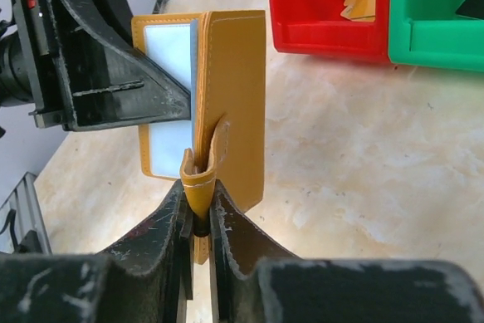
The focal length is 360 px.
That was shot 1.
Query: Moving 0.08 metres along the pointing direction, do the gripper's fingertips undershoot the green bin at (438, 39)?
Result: Yes.
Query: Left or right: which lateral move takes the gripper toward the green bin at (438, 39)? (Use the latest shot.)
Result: Right.
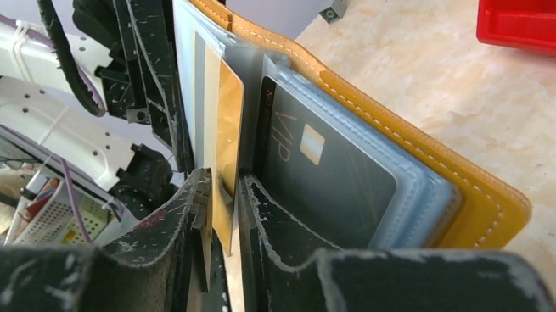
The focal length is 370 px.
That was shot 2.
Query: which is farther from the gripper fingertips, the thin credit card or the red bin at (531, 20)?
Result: The red bin.
